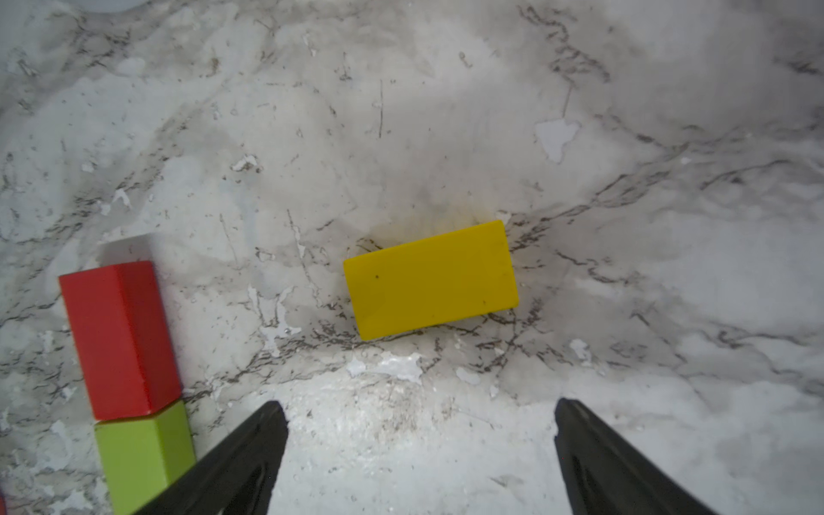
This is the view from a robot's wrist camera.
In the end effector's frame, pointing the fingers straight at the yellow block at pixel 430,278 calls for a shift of 0.5 cm to the right and 3.3 cm up.
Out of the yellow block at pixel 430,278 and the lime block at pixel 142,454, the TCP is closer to the yellow block.
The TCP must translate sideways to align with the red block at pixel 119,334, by 12.2 cm to the left.
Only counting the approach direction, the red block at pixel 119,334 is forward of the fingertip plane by 2.9 cm.
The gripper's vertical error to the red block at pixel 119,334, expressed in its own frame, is 0.8 cm up.
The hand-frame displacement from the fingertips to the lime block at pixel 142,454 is 11.8 cm to the left, 3.9 cm down and 1.2 cm forward.
